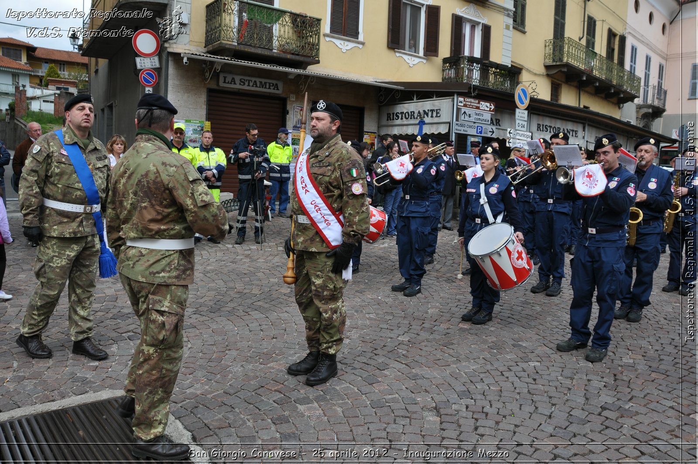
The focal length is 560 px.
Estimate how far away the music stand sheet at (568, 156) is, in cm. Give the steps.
Endpoints: (554, 155), (581, 155)
Physical size ~ 25.0 cm
Apparent size = 581 - 554 = 27 px
Distance from the camera = focal length * physical size / apparent size = 560 * 25.0 / 27 = 518.5 cm
